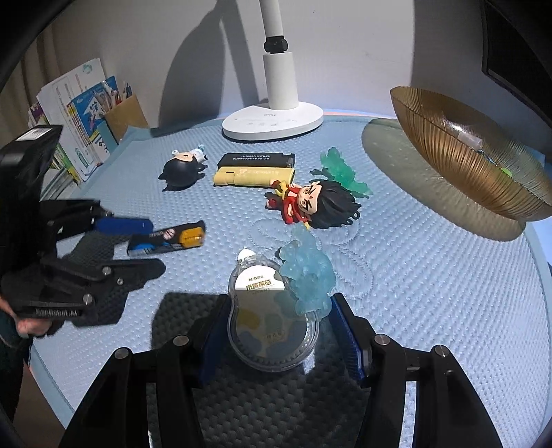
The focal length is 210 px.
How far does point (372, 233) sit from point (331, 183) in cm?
4.9

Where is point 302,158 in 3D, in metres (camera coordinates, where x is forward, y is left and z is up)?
(0.222, -0.027, 0.095)

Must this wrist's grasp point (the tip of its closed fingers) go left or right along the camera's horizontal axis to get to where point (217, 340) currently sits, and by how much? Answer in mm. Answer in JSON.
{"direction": "left", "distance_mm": 29}

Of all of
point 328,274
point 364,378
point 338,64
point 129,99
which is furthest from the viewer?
point 129,99

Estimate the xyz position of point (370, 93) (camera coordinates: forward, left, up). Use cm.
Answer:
(28.9, -16.8, 27.3)

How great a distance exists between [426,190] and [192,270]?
0.749ft

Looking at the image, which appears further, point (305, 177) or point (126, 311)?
point (305, 177)

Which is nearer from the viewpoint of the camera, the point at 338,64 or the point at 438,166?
the point at 438,166

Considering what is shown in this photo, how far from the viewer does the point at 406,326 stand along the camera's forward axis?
0.107m

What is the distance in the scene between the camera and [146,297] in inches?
5.51

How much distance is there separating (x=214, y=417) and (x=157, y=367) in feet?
0.213

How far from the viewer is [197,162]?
211 millimetres

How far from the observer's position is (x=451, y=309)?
0.342 feet

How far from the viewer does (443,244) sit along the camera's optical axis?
0.444 feet

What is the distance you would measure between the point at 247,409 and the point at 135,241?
0.526 ft

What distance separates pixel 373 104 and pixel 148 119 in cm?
53.1

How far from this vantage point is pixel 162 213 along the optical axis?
0.197 metres

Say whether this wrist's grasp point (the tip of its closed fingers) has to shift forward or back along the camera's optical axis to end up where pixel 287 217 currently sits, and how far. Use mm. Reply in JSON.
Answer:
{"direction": "forward", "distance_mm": 35}

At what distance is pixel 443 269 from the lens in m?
0.123

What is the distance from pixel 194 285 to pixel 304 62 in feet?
1.271

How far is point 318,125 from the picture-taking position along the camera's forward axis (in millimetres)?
259

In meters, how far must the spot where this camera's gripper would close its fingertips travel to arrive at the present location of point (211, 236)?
0.080

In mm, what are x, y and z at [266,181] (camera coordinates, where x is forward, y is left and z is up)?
(190, 11, 57)

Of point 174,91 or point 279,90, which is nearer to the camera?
point 279,90

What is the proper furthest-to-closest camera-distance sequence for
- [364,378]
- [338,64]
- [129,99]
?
[129,99]
[338,64]
[364,378]

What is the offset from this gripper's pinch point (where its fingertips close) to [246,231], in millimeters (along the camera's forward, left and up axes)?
(39, 26, 46)

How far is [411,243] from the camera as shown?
0.462ft
